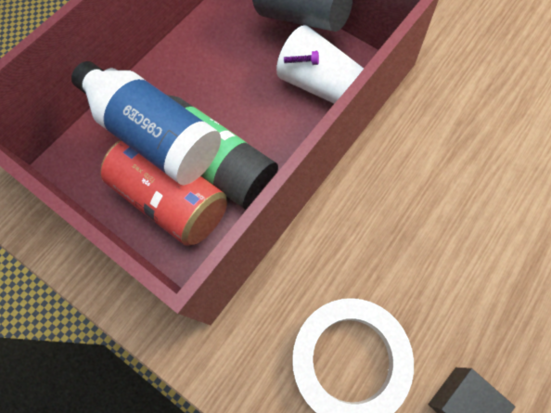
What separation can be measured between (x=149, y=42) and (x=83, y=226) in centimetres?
29.9

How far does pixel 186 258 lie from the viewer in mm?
464

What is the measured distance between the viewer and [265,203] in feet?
1.16

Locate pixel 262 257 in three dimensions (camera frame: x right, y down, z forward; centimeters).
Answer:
(-1.3, 5.4, 45.6)

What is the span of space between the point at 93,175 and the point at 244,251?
0.769ft

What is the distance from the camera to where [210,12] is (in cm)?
57.8

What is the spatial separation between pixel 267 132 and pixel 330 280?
7.52 inches

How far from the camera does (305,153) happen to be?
36.6 cm

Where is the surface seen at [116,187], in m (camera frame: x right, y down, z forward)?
(-0.163, -0.019, 0.446)

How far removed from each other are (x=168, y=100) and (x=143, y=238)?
0.522 feet

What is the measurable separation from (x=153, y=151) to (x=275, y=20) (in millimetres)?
288

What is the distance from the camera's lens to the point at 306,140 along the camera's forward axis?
37.1 centimetres

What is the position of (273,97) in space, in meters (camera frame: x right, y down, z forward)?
(-0.003, -0.135, 0.525)

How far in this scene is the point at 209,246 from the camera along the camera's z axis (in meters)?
0.47

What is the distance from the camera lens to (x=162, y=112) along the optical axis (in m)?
0.39

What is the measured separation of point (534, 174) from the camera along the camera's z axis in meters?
0.47

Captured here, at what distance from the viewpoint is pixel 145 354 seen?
436mm
